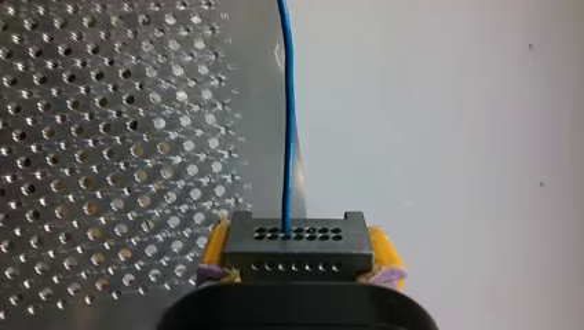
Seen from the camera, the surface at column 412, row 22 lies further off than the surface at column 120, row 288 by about 56 mm.
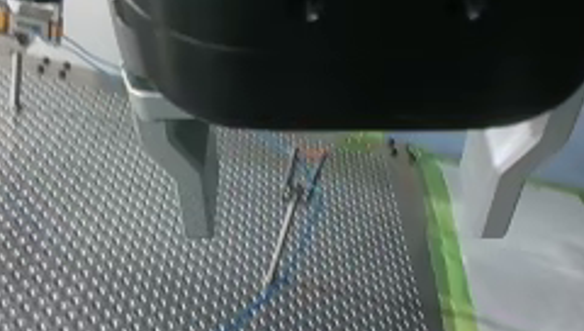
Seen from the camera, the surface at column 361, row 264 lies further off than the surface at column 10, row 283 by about 172 mm.
